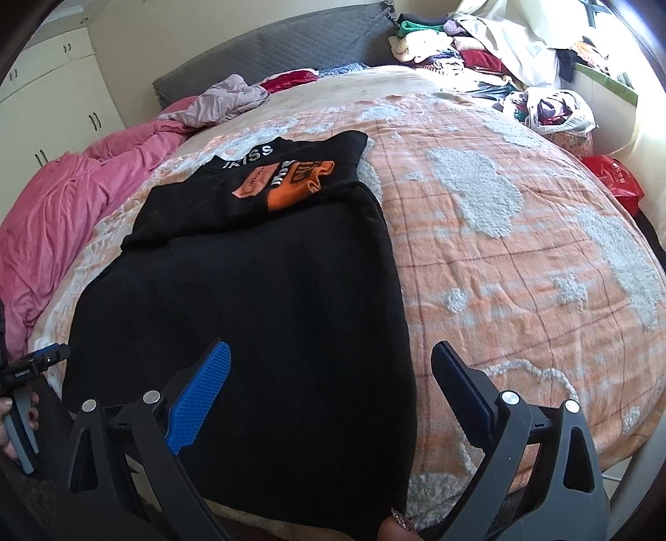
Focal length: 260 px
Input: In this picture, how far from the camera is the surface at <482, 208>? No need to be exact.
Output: 19 centimeters.
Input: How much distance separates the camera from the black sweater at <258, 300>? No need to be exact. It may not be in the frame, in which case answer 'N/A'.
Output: 18 centimeters.
